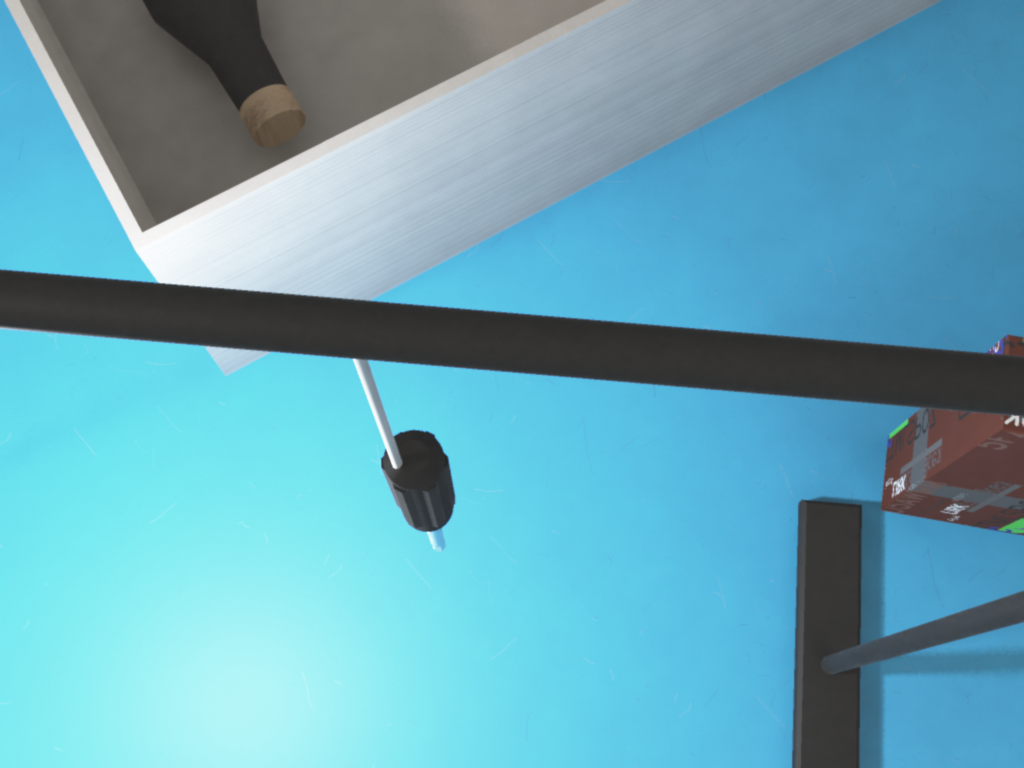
the screwdriver at (422,483) z-depth:
0.27 m
camera-to-point (857,518) distance:
0.63 m
point (251,581) z-depth:
0.64 m
distance from camera to point (210,227):
0.52 m
point (965,717) z distance from camera:
0.62 m
measured distance point (857,518) to point (210,227):
0.34 m
